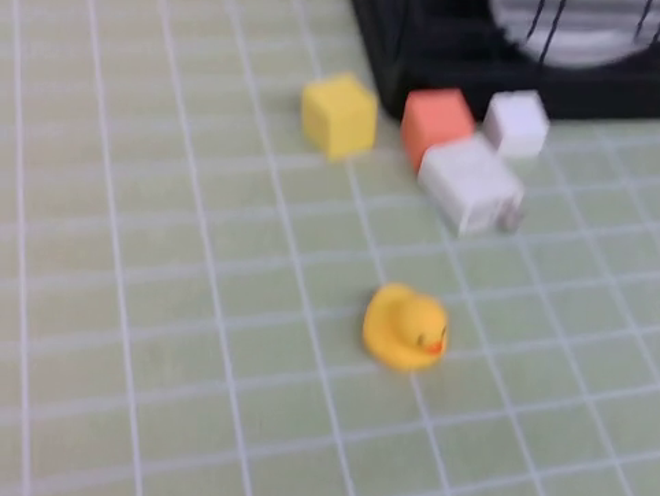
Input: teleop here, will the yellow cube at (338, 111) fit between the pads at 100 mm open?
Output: Yes
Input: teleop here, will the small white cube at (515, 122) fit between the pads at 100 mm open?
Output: Yes
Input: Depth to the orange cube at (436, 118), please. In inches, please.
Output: 20.8 in
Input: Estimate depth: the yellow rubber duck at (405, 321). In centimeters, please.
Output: 43.0 cm
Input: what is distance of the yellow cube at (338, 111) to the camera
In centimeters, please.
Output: 51.2 cm
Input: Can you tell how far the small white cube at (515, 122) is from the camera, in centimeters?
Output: 55.5 cm
